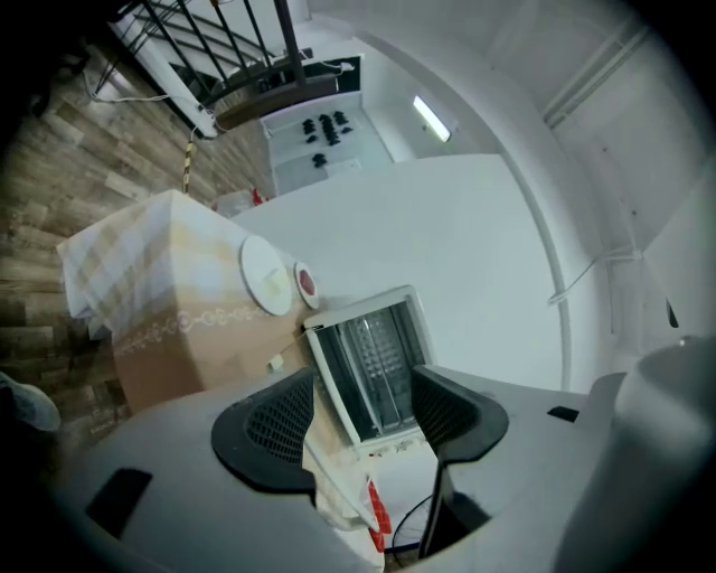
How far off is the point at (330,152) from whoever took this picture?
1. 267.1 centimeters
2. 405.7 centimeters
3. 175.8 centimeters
1.
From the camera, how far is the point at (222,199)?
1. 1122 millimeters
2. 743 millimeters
2.
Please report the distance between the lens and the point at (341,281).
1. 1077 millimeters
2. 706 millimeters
2.
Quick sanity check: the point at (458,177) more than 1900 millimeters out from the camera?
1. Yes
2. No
2.
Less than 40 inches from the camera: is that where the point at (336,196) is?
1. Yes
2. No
1.
